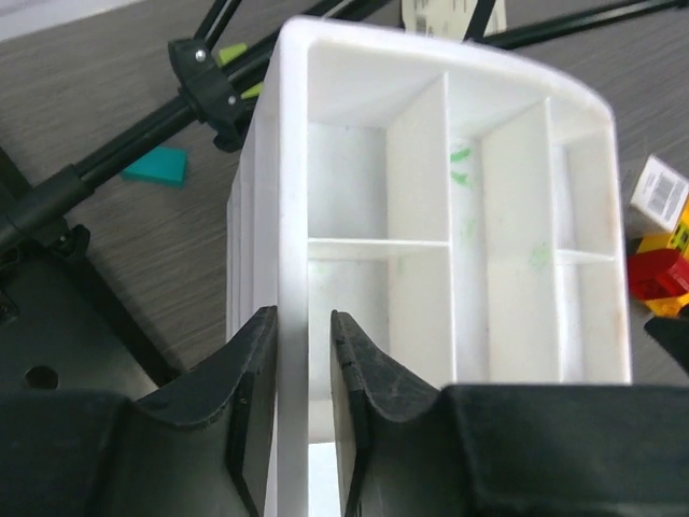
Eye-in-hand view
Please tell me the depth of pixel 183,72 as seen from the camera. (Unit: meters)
It's roughly 0.27 meters from the lens.

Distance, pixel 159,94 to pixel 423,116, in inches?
approx 11 inches

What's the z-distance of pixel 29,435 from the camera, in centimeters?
Depth: 3 centimeters.

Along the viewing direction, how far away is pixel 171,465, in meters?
Roughly 0.05 meters from the viewpoint.

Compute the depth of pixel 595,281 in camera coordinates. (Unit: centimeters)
Estimated at 22 centimeters.

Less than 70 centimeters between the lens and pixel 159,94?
Yes.

